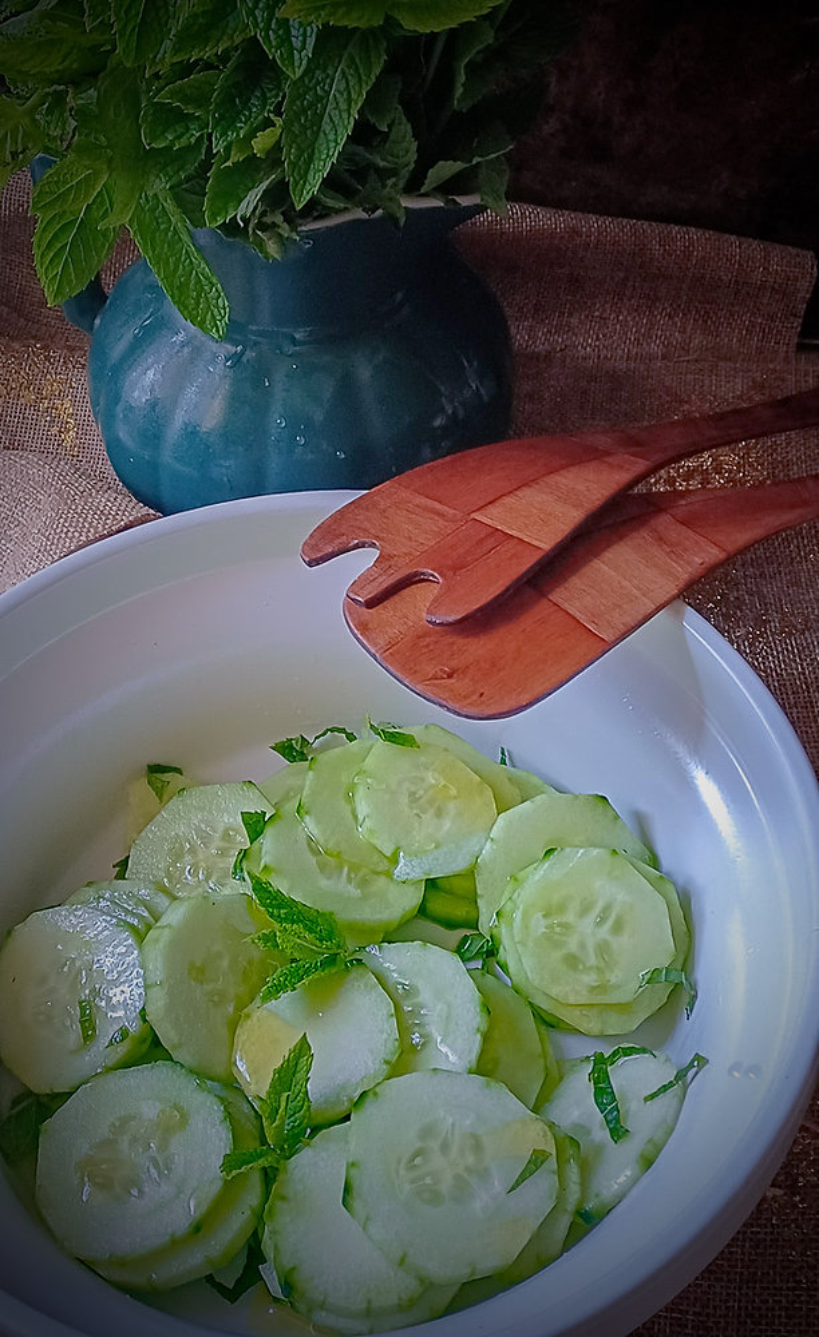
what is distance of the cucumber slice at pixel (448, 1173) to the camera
Roughly 44.7 cm from the viewpoint.
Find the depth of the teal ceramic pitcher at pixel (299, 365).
Somewhere near 56.3 cm.
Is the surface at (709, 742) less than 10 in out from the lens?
no
